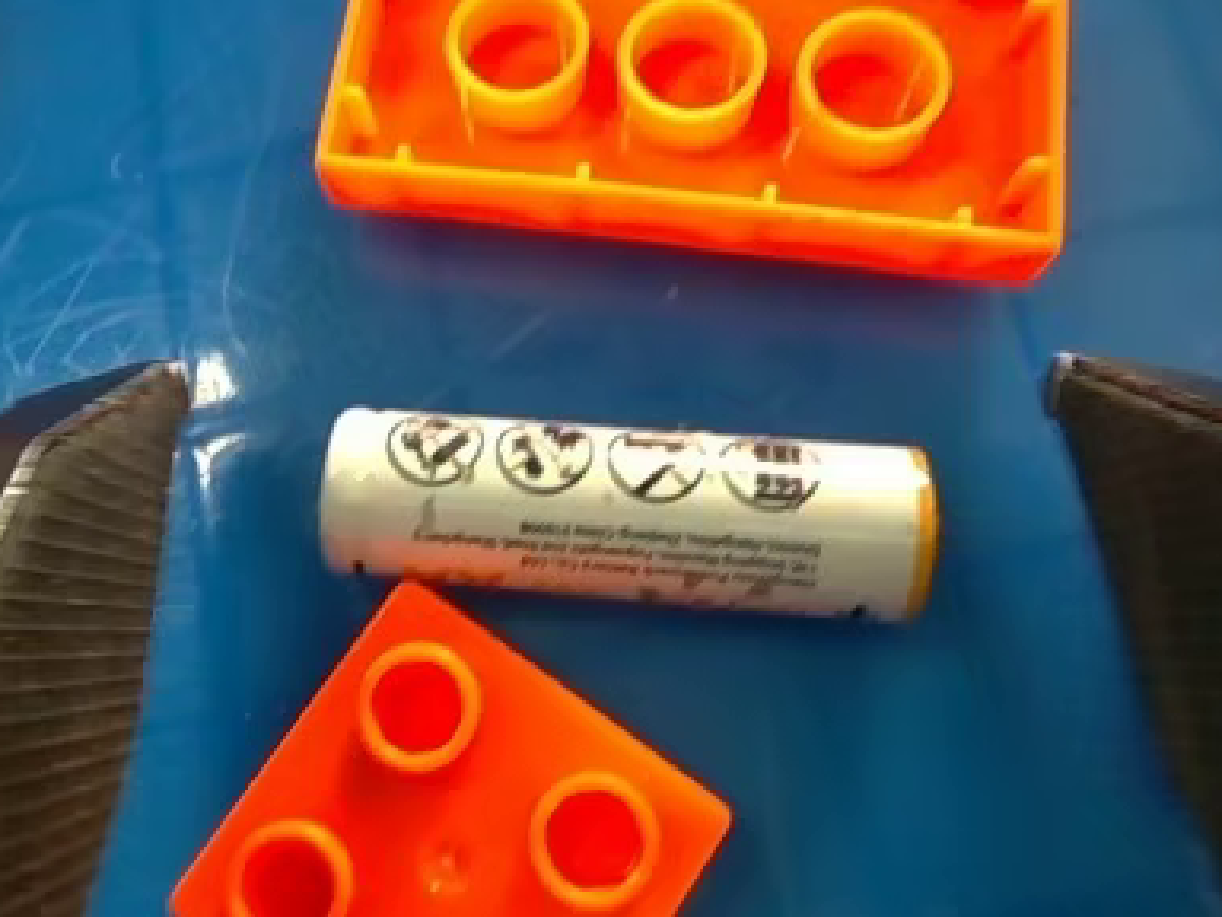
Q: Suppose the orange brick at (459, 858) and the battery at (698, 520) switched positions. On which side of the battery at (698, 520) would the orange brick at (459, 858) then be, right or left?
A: right
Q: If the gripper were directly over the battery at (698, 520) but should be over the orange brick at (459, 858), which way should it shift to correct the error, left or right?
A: left
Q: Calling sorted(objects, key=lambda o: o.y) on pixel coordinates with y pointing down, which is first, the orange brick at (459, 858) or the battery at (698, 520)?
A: the battery
